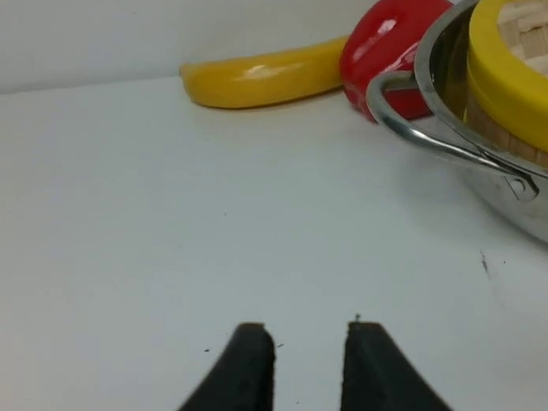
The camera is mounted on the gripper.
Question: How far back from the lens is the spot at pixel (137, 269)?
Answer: 386 mm

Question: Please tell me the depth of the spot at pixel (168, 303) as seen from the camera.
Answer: 362 mm

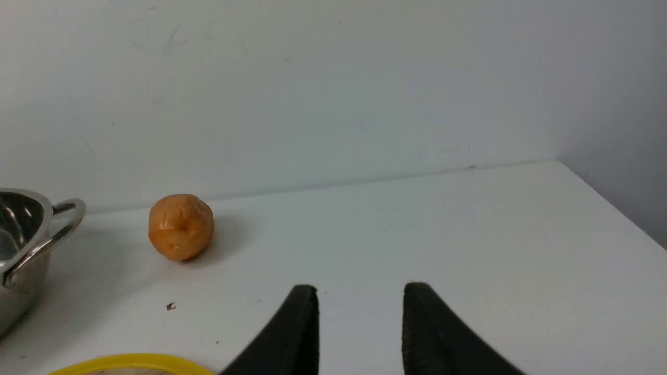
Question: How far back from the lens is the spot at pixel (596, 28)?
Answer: 499 mm

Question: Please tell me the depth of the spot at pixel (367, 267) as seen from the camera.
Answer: 422 mm

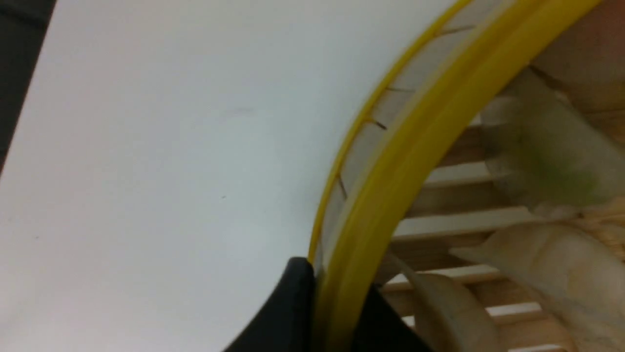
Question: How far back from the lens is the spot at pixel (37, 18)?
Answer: 219 mm

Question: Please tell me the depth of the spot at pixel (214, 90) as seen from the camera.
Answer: 221 mm

